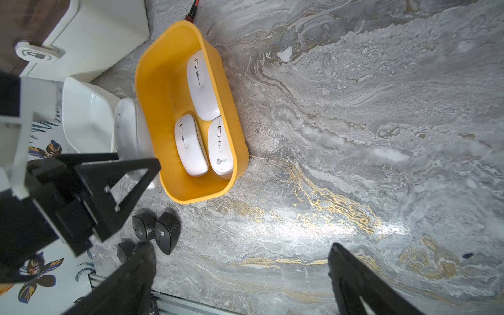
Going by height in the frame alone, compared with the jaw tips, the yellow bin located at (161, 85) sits higher.
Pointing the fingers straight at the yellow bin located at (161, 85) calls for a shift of 0.166 metres to the left and 0.045 metres up.
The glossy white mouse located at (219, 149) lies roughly 0.197 metres from the fingertips.
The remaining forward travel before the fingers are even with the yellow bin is 0.301 metres.
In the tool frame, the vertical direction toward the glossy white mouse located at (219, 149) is down.
